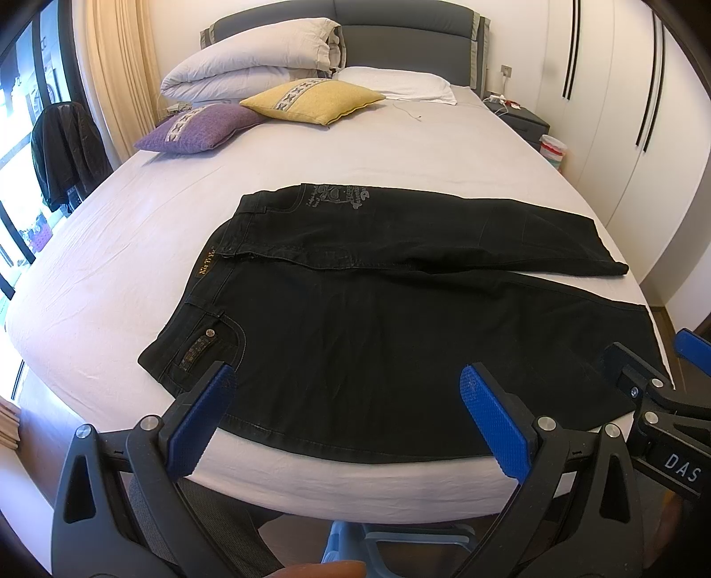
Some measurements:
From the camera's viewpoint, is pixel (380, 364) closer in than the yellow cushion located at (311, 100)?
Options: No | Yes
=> Yes
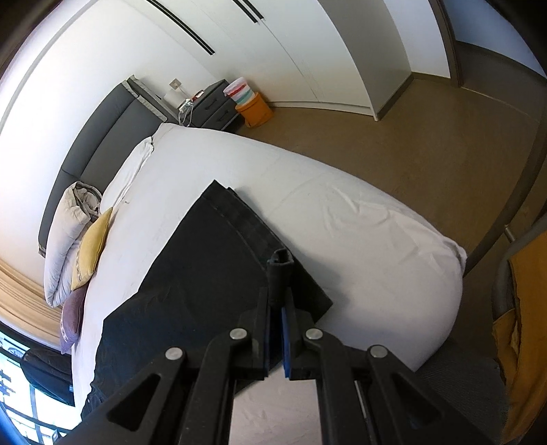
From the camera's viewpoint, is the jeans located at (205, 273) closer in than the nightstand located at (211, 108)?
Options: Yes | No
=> Yes
